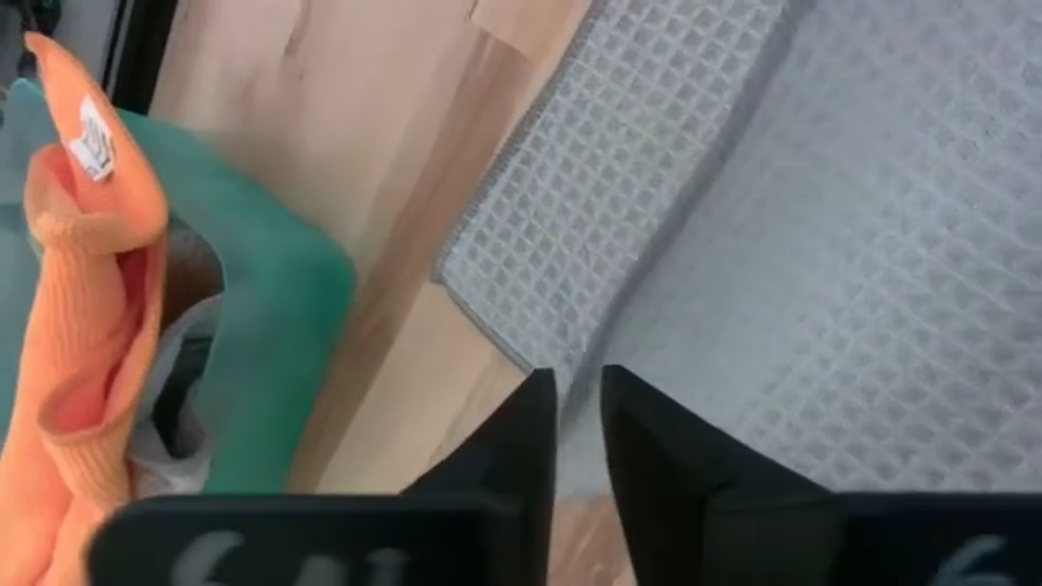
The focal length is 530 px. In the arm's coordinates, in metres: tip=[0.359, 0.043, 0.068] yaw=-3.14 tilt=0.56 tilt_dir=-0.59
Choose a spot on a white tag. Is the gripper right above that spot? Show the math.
White tag: at (91, 147)
Going straight down, the gripper lands at: (663, 345)
Gap right in the picture ≈ -0.196 m
Gap up in the picture ≈ 0.072 m
Picture right, in the arm's axes = (cos(yaw), sin(yaw)) = (cos(-3.14), sin(-3.14)) = (-1.000, -0.002)
Picture up, in the arm's axes = (-sin(yaw), cos(yaw)) = (0.002, -1.000)
Move = gap right × picture right + gap up × picture up = -0.196 × (-1.000, -0.002) + 0.072 × (0.002, -1.000) = (0.196, -0.072) m
Target = tip + move = (0.359, 0.043) + (0.196, -0.072) = (0.555, -0.029) m
Distance to move = √(0.196² + (-0.072)²) = 0.209 m
Lined up (within 0.02 m)? 0.209 ≥ 0.02, so no
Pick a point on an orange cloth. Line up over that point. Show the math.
Orange cloth: at (95, 217)
Going straight down, the gripper lands at: (663, 345)
Gap right in the picture ≈ -0.155 m
Gap up in the picture ≈ 0.042 m
Picture right, in the arm's axes = (cos(yaw), sin(yaw)) = (cos(-3.14), sin(-3.14)) = (-1.000, -0.002)
Picture up, in the arm's axes = (-sin(yaw), cos(yaw)) = (0.002, -1.000)
Move = gap right × picture right + gap up × picture up = -0.155 × (-1.000, -0.002) + 0.042 × (0.002, -1.000) = (0.155, -0.042) m
Target = tip + move = (0.359, 0.043) + (0.155, -0.042) = (0.514, 0.001) m
Distance to move = √(0.155² + (-0.042)²) = 0.161 m
Lined up before the move (within 0.02 m)? 0.161 ≥ 0.02, so no
